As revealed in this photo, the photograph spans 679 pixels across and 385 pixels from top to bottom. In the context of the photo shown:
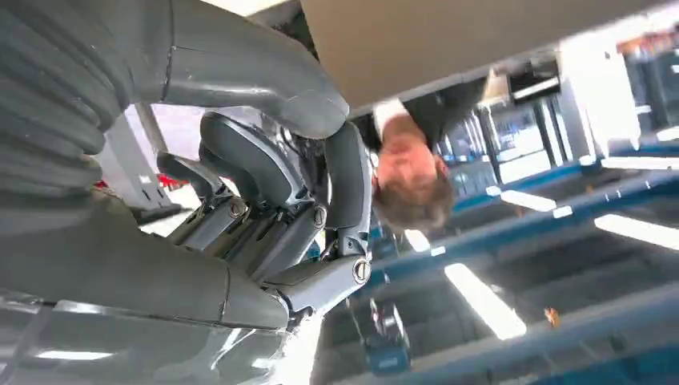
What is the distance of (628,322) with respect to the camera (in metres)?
2.08

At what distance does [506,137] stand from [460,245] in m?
2.24

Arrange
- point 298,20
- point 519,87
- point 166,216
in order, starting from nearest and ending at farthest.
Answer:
point 298,20
point 166,216
point 519,87

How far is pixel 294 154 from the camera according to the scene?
6.932ft

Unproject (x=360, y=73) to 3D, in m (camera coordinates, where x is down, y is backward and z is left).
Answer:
(-0.123, -0.348, -0.021)

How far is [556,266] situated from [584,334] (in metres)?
1.45

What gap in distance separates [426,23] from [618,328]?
8.430 feet

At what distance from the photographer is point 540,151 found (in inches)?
209.14

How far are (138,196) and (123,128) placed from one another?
10.97 inches

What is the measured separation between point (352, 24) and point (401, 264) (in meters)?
4.04

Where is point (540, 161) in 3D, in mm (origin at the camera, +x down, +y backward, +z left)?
(-525, -5346, -3118)

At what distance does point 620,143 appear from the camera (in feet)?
16.73

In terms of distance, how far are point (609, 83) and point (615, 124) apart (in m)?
0.60

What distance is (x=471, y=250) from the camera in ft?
13.54

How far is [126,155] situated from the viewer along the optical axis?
130.7cm

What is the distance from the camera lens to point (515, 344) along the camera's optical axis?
219.3 cm

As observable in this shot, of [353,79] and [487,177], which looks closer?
[353,79]

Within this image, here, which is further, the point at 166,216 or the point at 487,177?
the point at 487,177

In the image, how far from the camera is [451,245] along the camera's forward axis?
4123mm

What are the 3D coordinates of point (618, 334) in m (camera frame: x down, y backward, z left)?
(0.857, -2.107, -1.712)

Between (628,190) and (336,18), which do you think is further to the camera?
(628,190)

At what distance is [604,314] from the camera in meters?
2.12

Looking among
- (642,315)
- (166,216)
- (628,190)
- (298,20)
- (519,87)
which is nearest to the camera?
(298,20)
